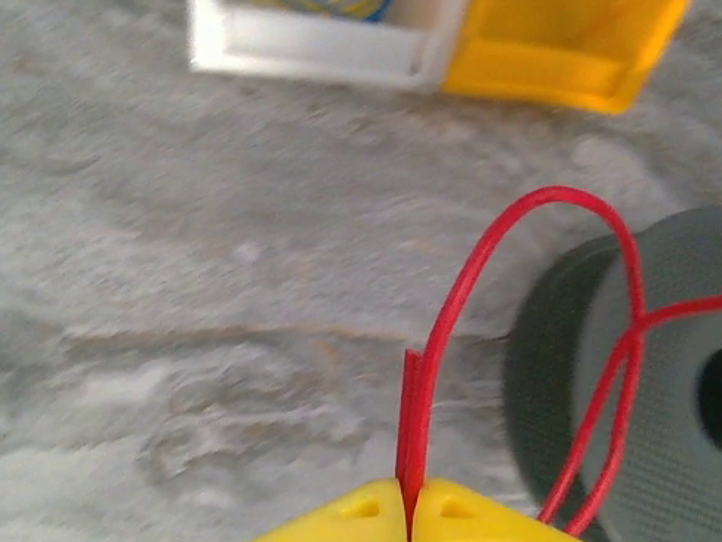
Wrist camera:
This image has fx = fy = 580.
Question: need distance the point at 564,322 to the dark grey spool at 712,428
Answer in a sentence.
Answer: That's roughly 11.0 centimetres.

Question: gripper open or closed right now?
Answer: It's closed, with the fingertips pinched together on the cable.

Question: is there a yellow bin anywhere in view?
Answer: Yes, there's a yellow bin at the top of the image.

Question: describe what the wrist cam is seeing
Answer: Yellow gripper fingers hold a looped red cable over a mottled grey surface, with a dark grey round object on the right and a white bin and a yellow bin at the top.

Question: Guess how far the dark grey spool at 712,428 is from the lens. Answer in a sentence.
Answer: It's about 29.6 centimetres away.

